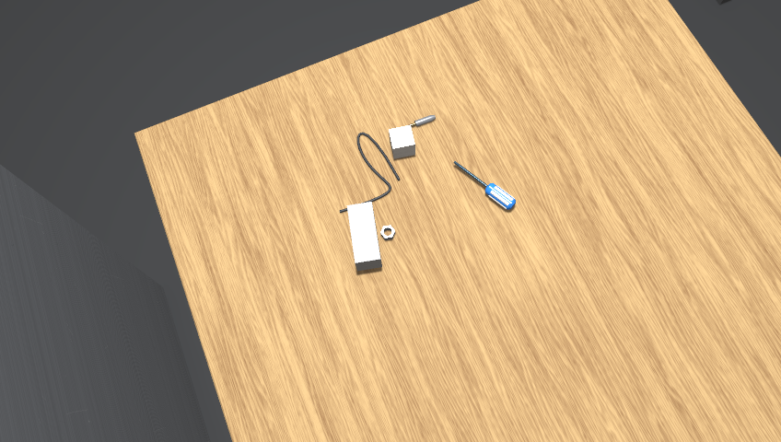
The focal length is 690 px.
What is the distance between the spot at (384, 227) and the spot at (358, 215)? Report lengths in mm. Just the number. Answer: 46
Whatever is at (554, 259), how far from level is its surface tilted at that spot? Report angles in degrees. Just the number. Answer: 0
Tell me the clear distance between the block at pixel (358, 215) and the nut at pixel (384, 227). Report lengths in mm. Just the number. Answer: 5
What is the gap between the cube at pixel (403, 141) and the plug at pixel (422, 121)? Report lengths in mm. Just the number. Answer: 12
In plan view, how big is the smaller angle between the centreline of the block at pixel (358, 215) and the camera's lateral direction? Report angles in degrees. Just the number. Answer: 81
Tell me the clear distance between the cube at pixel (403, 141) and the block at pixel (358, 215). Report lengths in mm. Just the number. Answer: 93
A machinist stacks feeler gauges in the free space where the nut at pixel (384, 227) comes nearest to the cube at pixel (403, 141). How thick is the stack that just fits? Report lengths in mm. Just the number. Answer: 114
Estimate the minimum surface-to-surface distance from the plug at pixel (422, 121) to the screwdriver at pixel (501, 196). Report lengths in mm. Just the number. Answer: 82
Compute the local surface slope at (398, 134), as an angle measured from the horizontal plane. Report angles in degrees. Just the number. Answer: 0
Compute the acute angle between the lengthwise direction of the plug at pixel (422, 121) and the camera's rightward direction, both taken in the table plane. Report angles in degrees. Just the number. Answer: 21
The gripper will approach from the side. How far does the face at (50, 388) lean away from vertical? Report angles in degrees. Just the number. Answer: 0
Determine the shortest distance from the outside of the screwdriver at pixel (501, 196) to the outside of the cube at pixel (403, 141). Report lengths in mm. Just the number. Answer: 62
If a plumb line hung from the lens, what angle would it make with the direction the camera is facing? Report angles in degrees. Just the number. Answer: 21
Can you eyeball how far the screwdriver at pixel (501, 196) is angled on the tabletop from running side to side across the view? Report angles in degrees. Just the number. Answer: 41
